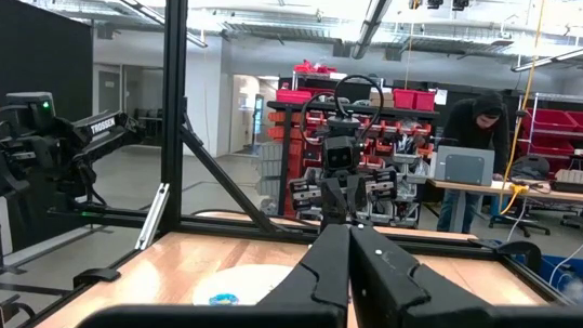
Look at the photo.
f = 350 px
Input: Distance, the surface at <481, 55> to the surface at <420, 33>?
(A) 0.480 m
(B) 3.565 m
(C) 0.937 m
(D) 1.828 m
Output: C
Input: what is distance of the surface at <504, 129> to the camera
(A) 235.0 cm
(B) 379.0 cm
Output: A
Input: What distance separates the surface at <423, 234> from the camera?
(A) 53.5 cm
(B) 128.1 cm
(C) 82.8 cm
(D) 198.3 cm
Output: C
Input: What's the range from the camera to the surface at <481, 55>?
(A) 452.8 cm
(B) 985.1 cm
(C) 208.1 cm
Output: A
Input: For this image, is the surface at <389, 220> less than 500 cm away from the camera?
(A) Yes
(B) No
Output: A
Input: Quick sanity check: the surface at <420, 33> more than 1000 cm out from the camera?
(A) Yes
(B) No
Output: B
